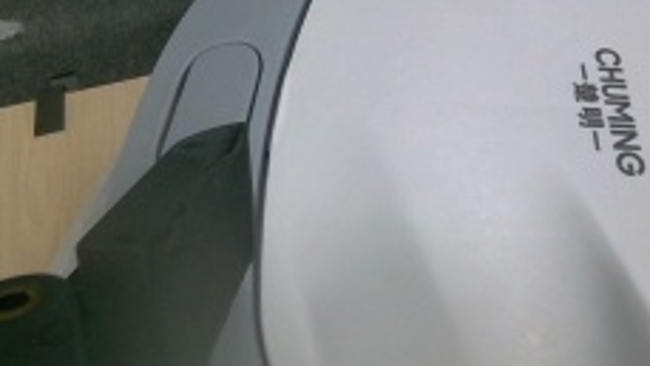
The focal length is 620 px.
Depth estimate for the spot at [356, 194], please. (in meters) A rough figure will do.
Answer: 0.13m.
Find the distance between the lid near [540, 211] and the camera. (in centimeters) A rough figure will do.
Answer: 13cm.
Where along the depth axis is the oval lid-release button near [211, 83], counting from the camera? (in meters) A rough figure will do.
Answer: 0.16m.
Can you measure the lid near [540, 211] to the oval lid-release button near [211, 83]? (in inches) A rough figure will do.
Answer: 3in.
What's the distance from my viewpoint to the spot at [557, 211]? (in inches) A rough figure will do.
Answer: 5in.
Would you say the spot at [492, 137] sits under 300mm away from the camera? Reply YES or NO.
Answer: YES.
